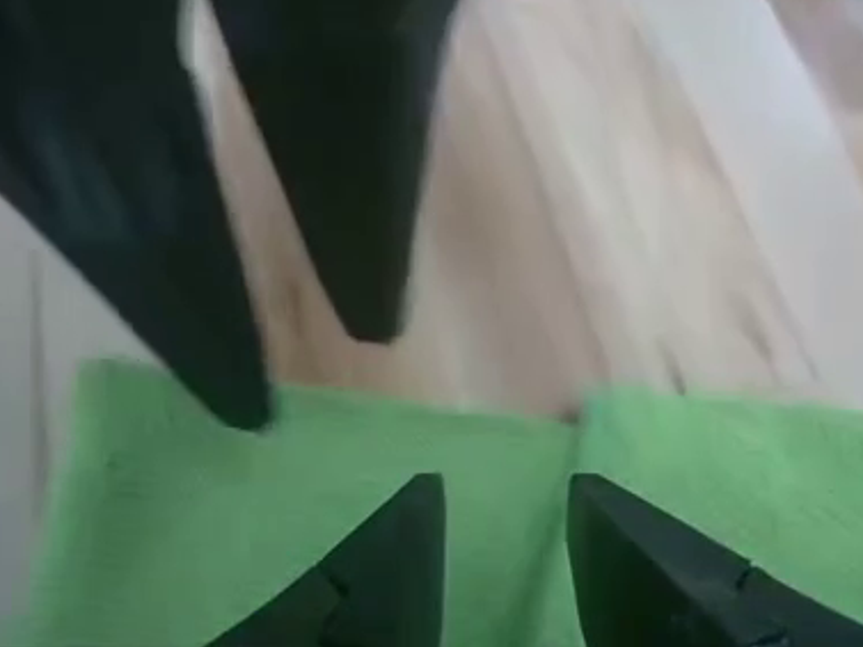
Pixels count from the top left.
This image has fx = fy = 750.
Input: Is the towel located at 200,508 to your left, gripper-wise? Return a boolean.
Output: true
Input: How far forward, along the gripper's axis, is the towel located at 200,508 from the tips of the jaws (centimetres)?
Output: About 2.7 cm along the axis.
